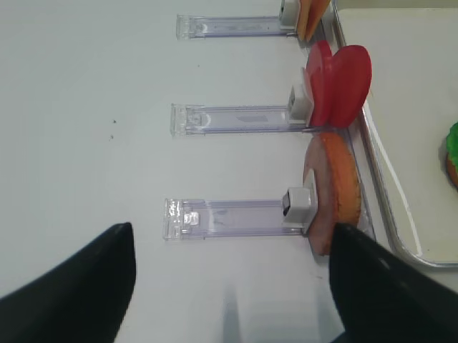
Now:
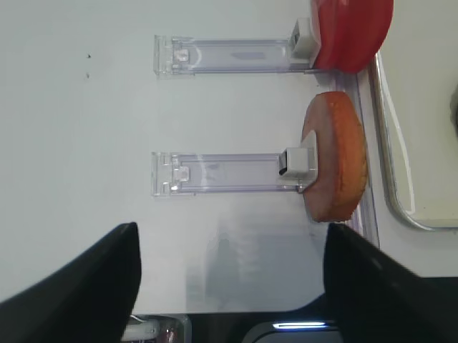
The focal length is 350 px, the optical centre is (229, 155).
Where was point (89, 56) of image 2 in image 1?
[114, 121]
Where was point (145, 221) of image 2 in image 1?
[154, 264]
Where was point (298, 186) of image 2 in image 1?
[302, 228]
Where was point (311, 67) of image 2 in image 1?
[308, 126]
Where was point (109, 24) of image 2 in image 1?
[133, 97]
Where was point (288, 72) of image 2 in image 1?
[288, 131]
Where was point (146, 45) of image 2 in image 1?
[164, 112]
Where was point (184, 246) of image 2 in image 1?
[193, 289]
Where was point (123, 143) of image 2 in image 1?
[139, 192]
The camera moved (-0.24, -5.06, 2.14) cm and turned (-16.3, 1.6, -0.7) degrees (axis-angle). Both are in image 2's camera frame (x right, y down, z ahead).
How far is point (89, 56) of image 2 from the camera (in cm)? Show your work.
Same point in image 1: (114, 121)
Lens distortion: small
With the camera's turn undone = (114, 121) rotated by (16.3, -1.6, 0.7) degrees = (95, 12)
Parallax in y = 12 − 56 = -44 px
Pixels from centre = 12 − 155 = -143 px
Depth = (focal length × move down − pixels from centre × move ahead) / parallax = (350 × (-5.06) − (-143) × 2.14) / (-44) = (-1771 − (-306.02)) / (-44) = -1464.98 / (-44) = 33.3 cm
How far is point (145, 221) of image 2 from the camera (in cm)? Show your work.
Same point in image 1: (154, 264)
Lens distortion: small
With the camera's turn undone = (154, 264) rotated by (16.3, -1.6, 0.7) degrees = (147, 161)
Parallax in y = 161 − 221 = -60 px
Pixels from centre = 161 − 155 = 6 px
Depth = (focal length × move down − pixels from centre × move ahead) / parallax = (350 × (-5.06) − 6 × 2.14) / (-60) = (-1771 − 12.84) / (-60) = -1783.84 / (-60) = 29.7 cm
